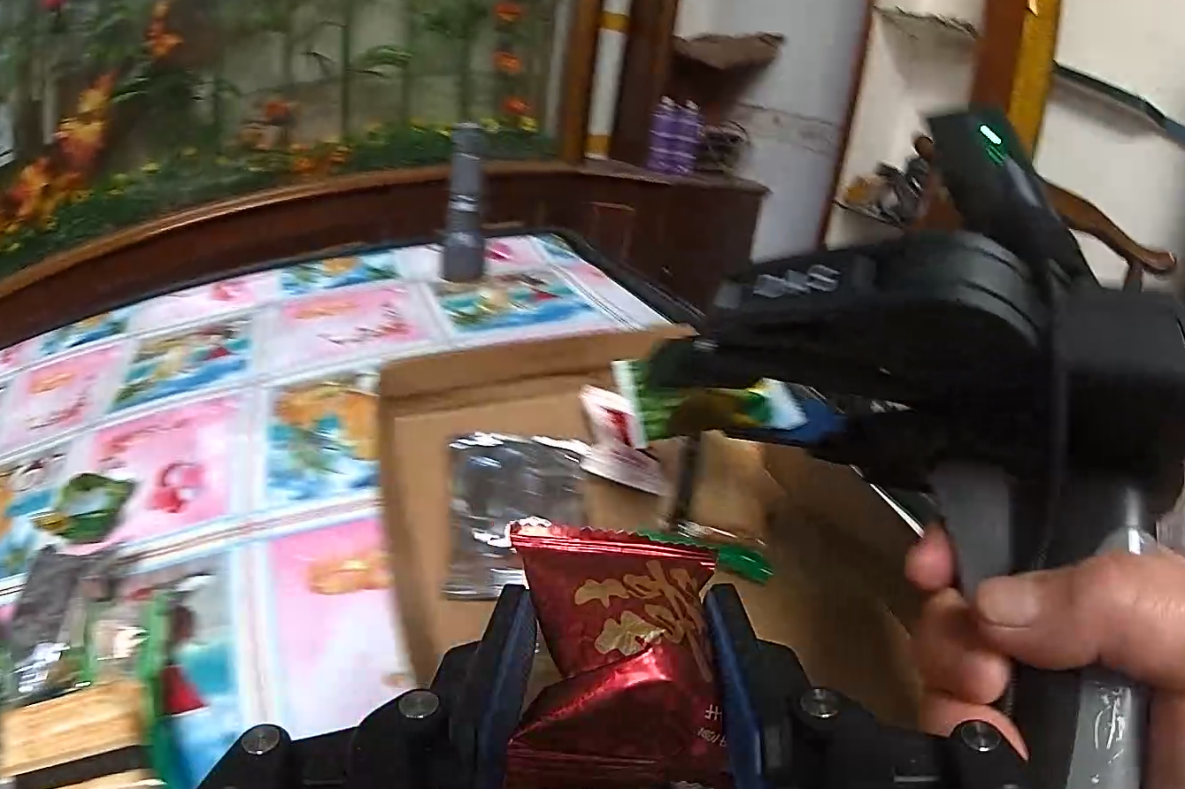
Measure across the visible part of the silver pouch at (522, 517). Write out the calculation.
Real size ≈ 5.5 cm
Endpoints: (451, 515), (584, 519)
Size in pixels = √((584 - 451)² + (519 - 515)²) = 133 px
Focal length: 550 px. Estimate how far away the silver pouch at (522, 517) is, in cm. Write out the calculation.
Distance from the camera = focal length · real size / size in pixels = 550 · 5.5 / 133 = 22.7 cm
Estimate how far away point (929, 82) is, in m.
0.924
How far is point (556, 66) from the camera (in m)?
1.163
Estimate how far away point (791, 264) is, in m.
0.121
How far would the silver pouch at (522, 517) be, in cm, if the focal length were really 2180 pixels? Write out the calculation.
Distance from the camera = focal length · real size / size in pixels = 2180 · 5.5 / 133 = 90.2 cm
